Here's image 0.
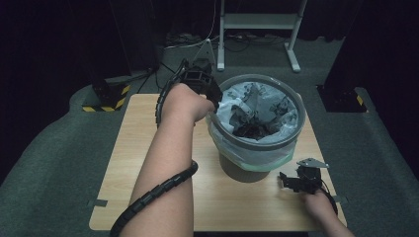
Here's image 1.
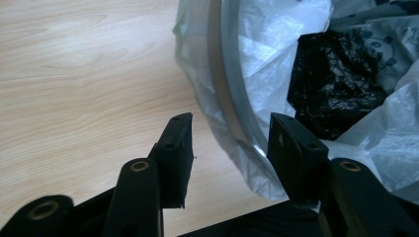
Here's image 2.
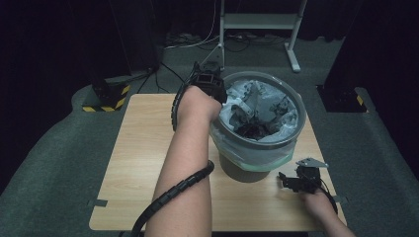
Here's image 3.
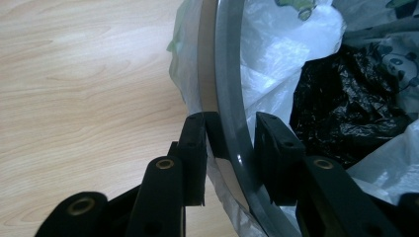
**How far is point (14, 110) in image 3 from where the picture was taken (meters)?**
0.358

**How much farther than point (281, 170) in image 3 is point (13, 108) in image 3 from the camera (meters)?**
0.282

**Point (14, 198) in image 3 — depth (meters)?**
0.366

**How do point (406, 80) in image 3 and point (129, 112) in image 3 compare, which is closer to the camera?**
point (406, 80) in image 3

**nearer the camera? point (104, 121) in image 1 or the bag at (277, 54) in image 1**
bag at (277, 54) in image 1

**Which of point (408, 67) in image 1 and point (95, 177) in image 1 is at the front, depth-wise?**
point (408, 67) in image 1

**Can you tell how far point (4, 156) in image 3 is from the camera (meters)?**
0.361

